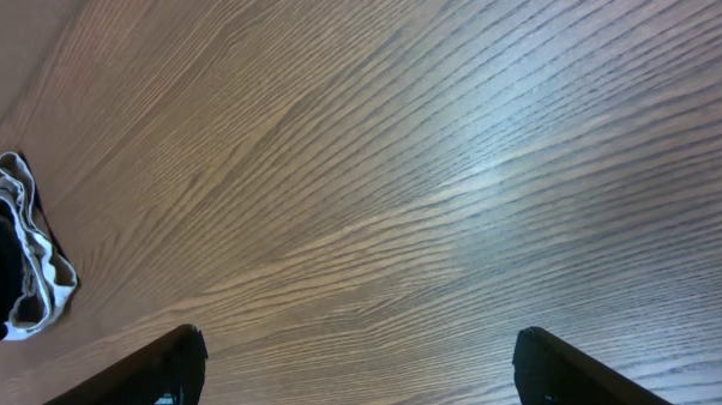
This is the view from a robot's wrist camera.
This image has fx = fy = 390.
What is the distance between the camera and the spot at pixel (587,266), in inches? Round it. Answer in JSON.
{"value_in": 10}

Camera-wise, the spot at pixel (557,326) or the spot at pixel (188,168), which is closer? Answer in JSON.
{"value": "spot at pixel (557,326)"}

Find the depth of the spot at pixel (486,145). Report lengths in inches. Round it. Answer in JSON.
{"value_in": 11}

